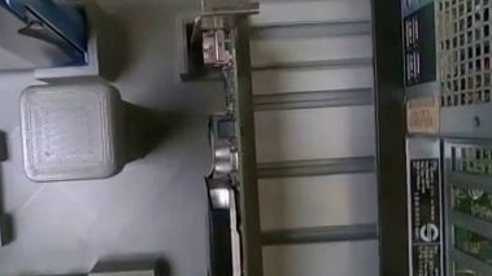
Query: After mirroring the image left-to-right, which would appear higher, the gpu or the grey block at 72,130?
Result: The grey block
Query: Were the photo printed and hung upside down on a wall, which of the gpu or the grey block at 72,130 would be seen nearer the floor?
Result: The grey block
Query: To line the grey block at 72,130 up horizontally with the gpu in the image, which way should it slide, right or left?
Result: Right
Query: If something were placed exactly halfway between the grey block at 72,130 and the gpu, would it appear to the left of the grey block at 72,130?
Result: No
